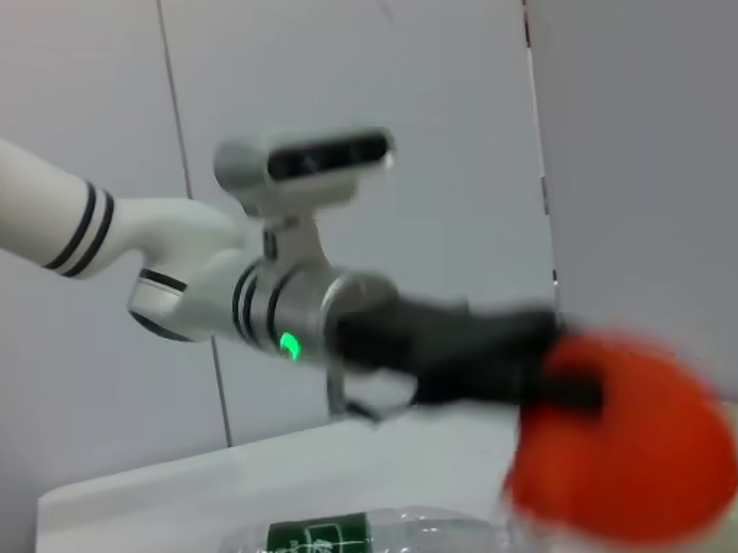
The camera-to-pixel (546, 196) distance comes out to 1.026 meters.
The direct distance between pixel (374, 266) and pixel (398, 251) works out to 0.033 meters.
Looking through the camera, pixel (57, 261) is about 0.539 meters away.
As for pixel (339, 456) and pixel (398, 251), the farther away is pixel (398, 251).
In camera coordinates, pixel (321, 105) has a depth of 0.925 meters.
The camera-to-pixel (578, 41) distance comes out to 0.935 meters.
